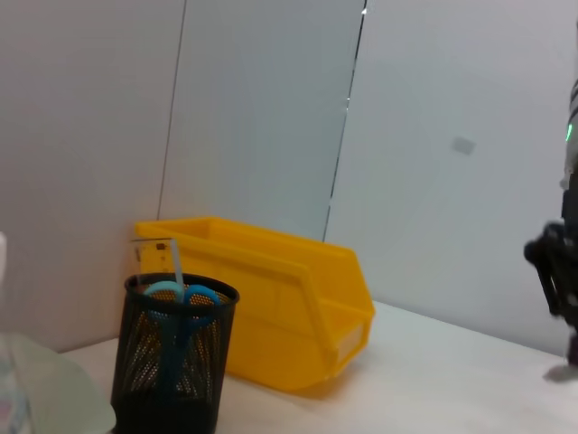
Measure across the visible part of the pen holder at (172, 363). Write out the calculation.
Real size ≈ 7.4 cm
Edge pixels: (118, 350), (225, 362)
Size in pixels = sqrt((225 - 118)^2 + (362 - 350)^2) = 108 px
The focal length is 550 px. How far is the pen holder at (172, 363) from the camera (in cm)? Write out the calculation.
Distance = focal length * real size / size in pixels = 550 * 7.4 / 108 = 37.7 cm
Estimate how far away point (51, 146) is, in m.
0.46
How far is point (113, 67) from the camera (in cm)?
49.1
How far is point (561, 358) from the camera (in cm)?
74.6
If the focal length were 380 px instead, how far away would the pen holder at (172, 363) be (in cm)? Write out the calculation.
Distance = focal length * real size / size in pixels = 380 * 7.4 / 108 = 26.0 cm
